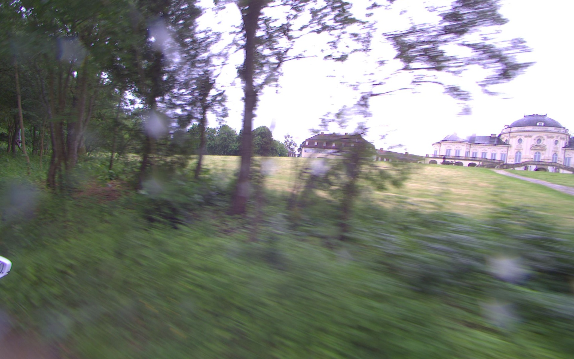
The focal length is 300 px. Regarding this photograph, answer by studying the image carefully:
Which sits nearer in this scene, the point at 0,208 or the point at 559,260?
the point at 559,260

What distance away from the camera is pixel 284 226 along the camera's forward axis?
5.23 m

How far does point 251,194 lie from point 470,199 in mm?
9218

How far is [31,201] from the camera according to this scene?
6.52 metres

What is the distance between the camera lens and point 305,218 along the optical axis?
18.0ft

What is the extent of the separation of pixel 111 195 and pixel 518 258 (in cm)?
862

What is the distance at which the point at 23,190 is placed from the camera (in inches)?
296

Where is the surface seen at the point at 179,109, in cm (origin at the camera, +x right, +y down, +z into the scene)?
(-283, -195, 770)

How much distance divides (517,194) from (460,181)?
18.1 ft

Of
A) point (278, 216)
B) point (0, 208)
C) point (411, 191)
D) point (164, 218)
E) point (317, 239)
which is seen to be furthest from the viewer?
point (411, 191)

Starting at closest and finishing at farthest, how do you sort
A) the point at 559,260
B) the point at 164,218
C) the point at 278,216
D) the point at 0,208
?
the point at 559,260, the point at 164,218, the point at 278,216, the point at 0,208

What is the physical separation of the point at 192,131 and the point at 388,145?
5326 millimetres

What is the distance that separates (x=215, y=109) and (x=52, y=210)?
14.2 feet

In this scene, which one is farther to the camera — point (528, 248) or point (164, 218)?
point (164, 218)

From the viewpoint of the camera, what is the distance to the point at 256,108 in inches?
229

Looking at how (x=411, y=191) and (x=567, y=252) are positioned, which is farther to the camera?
(x=411, y=191)

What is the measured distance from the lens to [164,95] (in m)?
7.98

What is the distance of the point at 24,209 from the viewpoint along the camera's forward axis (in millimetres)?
6477

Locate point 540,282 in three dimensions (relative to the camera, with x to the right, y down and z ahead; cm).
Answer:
(307, 112, 359)

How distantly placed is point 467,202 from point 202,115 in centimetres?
977

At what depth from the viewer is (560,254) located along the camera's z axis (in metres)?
3.54

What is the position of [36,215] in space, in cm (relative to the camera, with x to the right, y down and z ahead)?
(-513, 55, 600)

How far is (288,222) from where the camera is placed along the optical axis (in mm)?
5660
